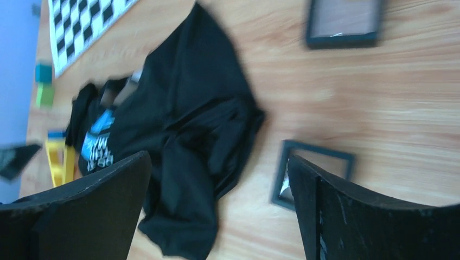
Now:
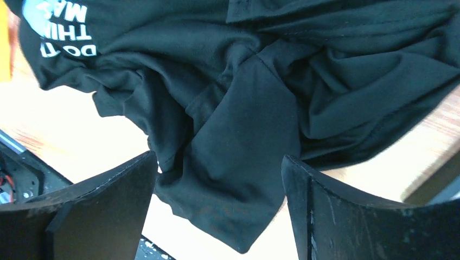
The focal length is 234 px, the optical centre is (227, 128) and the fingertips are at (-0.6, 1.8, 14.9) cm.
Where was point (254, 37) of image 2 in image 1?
[175, 132]
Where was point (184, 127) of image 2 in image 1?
[155, 187]
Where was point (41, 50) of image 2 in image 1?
[87, 168]
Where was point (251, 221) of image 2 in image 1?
[201, 239]
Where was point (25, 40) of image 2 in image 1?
[81, 166]
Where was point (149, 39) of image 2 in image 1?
[134, 146]
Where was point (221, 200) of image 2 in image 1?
[181, 228]
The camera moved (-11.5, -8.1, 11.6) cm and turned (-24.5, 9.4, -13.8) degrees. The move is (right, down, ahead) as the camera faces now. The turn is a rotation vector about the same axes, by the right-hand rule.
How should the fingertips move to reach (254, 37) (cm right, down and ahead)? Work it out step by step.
Match in image 1: (175, 132)
Lens distortion: small
Corrected for the turn = (175, 132) rotated by (24.5, -9.4, 13.8) degrees = (139, 3)
Parallax in x = 139 - 254 = -115 px
Pixels from centre = 139 - 227 = -88 px
Depth = (focal length × move right - pixels from centre × move ahead) / parallax = (234 × (-11.5) - (-88) × 11.6) / (-115) = (-2691 - (-1020.8)) / (-115) = -1670.2 / (-115) = 14.5 cm
Right of the camera = (x - centre x) × depth / focal length = (254 - 227) × 14.5 / 234 = 1.7 cm
Down from the camera = (y - centre y) × depth / focal length = (37 - 128) × 14.5 / 234 = -5.6 cm
From the fingertips = (right, down, depth) - fingertips = (1.7, -5.6, 14.5) - (-0.6, 1.8, 14.9) = (2.3, -7.4, -0.4) cm
Between the fingers? no
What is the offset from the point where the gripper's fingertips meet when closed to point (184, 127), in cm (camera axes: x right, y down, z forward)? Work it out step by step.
Match in image 1: (155, 187)
Lens distortion: small
Corrected for the turn = (155, 187) rotated by (24.5, -9.4, 13.8) degrees = (109, 61)
Parallax in x = 109 - 184 = -75 px
Pixels from centre = 109 - 227 = -118 px
Depth = (focal length × move right - pixels from centre × move ahead) / parallax = (234 × (-11.5) - (-118) × 11.6) / (-75) = (-2691 - (-1368.8)) / (-75) = -1322.2 / (-75) = 17.6 cm
Right of the camera = (x - centre x) × depth / focal length = (184 - 227) × 17.6 / 234 = -3.2 cm
Down from the camera = (y - centre y) × depth / focal length = (127 - 128) × 17.6 / 234 = -0.1 cm
From the fingertips = (right, down, depth) - fingertips = (-3.2, -0.1, 17.6) - (-0.6, 1.8, 14.9) = (-2.6, -1.9, 2.7) cm
Between the fingers? no
